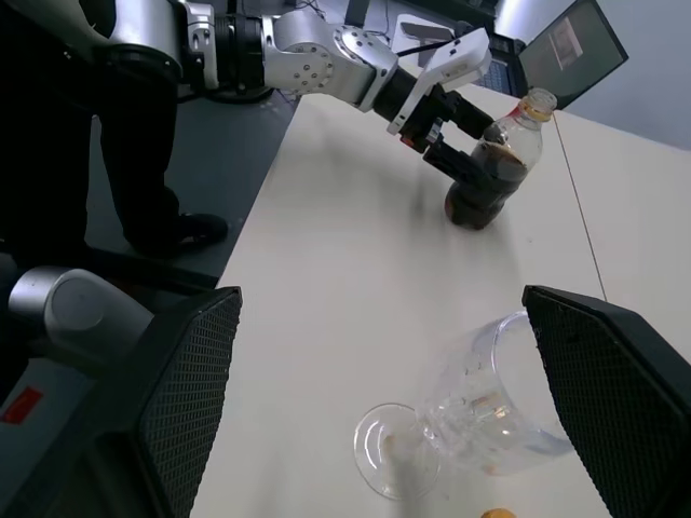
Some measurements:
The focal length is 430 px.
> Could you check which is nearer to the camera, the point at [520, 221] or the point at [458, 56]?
point at [458, 56]
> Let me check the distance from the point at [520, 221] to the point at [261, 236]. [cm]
30.4
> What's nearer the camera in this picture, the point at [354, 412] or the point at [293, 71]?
point at [354, 412]
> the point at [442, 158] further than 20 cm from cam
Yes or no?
yes
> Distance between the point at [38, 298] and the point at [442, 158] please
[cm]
40.1
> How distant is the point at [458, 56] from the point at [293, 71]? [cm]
15.0
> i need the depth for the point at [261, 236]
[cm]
39.4
